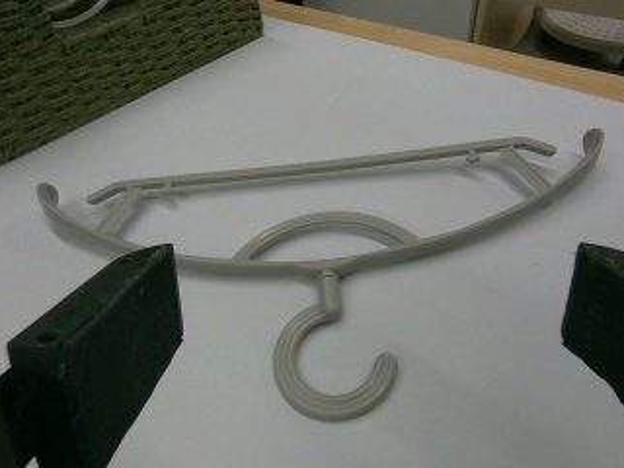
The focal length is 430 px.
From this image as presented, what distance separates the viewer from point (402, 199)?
0.988 feet

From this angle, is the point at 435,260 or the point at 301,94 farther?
the point at 301,94

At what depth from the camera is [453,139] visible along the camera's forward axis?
0.344 metres

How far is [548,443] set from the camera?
7.20 inches

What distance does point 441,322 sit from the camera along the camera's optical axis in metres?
0.230

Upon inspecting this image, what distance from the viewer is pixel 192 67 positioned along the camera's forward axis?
477 millimetres

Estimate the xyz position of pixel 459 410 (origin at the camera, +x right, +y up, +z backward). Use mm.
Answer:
(70, -84, -198)

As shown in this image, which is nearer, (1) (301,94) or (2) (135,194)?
(2) (135,194)

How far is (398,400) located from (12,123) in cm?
38.9

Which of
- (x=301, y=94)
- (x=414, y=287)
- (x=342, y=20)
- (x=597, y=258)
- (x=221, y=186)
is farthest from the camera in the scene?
(x=342, y=20)

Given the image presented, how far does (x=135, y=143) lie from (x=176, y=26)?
0.148 metres

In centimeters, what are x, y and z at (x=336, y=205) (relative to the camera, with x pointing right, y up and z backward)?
(1.8, 2.0, -30.4)

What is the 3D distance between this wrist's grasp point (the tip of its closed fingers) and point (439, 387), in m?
0.127

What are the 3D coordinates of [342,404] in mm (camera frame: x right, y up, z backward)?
(15, -82, -203)

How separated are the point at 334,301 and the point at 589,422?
134 mm

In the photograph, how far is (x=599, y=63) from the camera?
153.7 cm

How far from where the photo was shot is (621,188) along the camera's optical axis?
28.5 centimetres

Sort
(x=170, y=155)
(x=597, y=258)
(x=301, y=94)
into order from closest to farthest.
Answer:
(x=597, y=258) < (x=170, y=155) < (x=301, y=94)

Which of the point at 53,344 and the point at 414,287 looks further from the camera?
the point at 414,287

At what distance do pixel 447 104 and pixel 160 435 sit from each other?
341 millimetres

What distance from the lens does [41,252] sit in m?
0.304

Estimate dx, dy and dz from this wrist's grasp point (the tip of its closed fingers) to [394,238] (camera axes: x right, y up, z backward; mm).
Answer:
(40, 3, -161)

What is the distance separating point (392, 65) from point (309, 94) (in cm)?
10.1

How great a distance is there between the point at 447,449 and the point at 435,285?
0.091m

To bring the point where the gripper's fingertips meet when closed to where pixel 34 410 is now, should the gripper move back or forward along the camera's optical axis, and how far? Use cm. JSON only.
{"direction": "back", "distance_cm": 5.2}

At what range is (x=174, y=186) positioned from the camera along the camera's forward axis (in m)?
0.328

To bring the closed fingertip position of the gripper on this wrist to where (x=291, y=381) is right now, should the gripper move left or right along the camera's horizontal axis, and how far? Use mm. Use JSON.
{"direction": "left", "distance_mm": 24}
